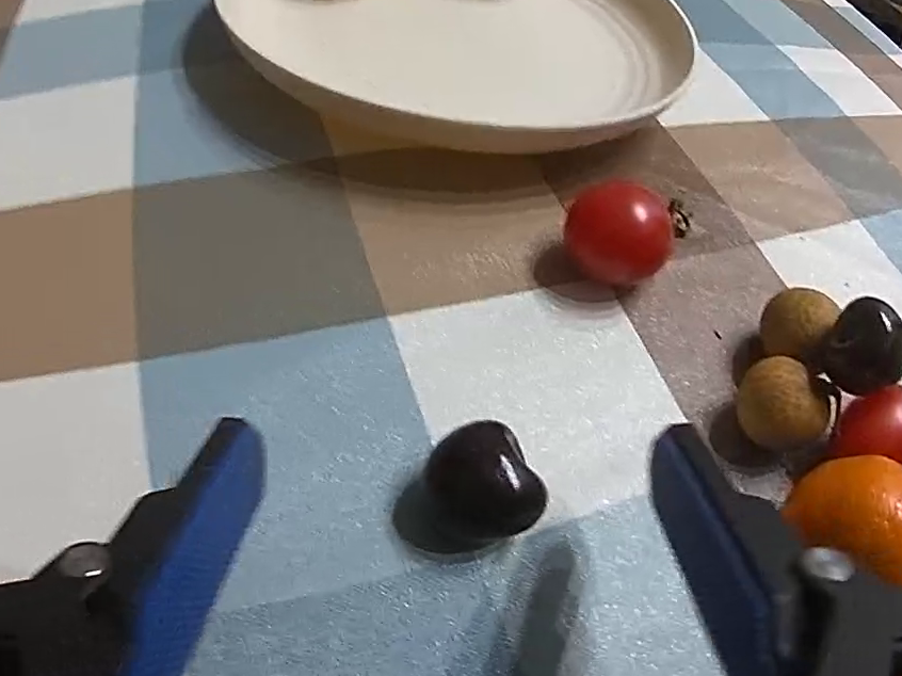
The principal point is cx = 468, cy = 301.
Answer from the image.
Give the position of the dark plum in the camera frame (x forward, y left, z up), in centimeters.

(12.4, -0.6, -4.4)

